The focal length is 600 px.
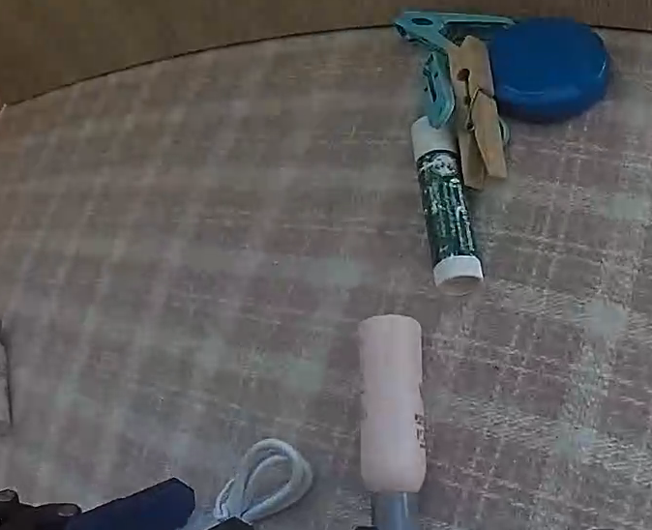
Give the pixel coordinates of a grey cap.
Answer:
(397, 519)

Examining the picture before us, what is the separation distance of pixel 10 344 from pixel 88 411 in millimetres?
105

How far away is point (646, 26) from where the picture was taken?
0.20 meters

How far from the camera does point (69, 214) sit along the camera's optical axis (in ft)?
1.14

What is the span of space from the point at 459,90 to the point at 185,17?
7.45 inches

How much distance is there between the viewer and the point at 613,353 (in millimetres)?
163

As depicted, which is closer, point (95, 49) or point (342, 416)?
point (342, 416)

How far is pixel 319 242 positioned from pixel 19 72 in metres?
0.37

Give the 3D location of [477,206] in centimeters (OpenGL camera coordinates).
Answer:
(5.3, 2.1, -20.7)

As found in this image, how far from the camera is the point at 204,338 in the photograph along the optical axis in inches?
9.62

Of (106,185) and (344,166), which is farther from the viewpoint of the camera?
(106,185)

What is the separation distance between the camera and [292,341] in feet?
0.73

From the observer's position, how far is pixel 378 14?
0.882 feet

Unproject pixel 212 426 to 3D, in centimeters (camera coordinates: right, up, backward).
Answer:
(-4.6, -6.0, -22.5)

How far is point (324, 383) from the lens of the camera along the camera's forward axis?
0.21m

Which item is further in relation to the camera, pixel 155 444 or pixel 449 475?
pixel 155 444

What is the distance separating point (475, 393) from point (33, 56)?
424mm

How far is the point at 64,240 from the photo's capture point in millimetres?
338
